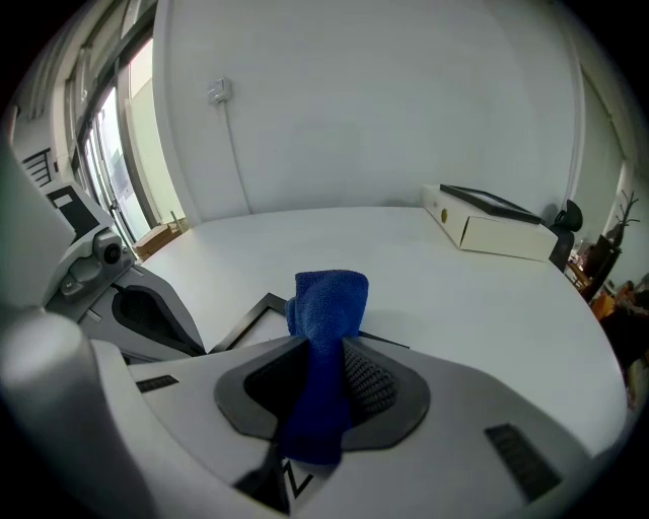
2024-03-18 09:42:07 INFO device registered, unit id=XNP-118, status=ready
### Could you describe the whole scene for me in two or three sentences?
A grey and white gripper with dark pads is holding a piece of blue fabric over a white table with a rounded edge. A white box with a dark-edged frame on top sits on the far side of the table, and a plain pale wall rises behind it. On the left there is another piece of grey and white equipment near tall glass windows or doors, and some clutter is visible on the right.

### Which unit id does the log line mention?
XNP-118

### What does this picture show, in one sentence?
It shows a wide-angle view of a gripper holding a blue cloth above a white table in a bright room.

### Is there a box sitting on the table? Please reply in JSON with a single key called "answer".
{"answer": "yes"}

### Give the depth of pixel (431, 180) relative to the camera. I need it in cm.
About 44.3 cm from the camera.

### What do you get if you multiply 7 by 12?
84

### The cloth at (327, 304) is how far from the camera? I need it in cm.
About 11.1 cm from the camera.

